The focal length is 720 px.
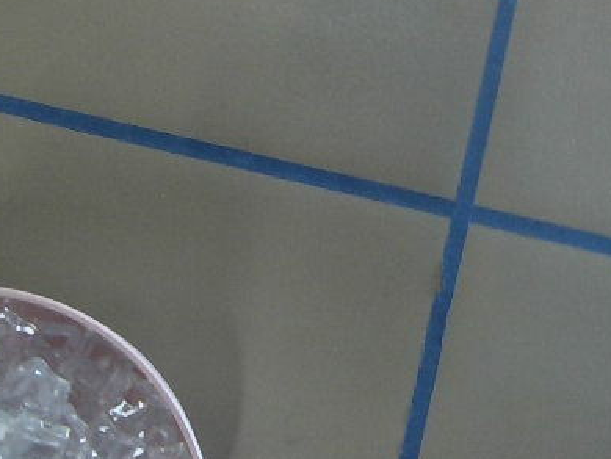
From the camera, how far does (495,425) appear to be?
393mm

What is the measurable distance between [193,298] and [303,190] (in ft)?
0.272

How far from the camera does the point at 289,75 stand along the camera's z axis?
396mm

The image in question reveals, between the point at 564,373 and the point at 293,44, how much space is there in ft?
0.761

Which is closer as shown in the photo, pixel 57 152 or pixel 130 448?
pixel 130 448

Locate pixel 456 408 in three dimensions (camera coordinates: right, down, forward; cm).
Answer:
(8.1, 9.6, 39.3)

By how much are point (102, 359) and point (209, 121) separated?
0.138 m

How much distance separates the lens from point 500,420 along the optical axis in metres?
0.393

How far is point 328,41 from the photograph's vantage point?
397 millimetres

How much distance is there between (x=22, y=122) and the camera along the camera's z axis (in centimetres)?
39.2

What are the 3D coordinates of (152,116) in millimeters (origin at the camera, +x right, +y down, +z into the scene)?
(-84, -62, 394)

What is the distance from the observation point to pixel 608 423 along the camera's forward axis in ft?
1.294

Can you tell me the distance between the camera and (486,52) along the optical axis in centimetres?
39.9

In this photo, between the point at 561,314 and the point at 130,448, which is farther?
the point at 561,314

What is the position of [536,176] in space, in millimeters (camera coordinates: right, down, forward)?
(127, -29, 398)

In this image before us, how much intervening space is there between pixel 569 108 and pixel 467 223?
3.38 inches

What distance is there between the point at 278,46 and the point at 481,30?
0.373 ft

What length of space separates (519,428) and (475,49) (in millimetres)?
208

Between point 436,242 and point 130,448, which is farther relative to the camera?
point 436,242

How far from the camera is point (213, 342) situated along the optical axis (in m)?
0.390

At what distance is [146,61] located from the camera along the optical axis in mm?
395
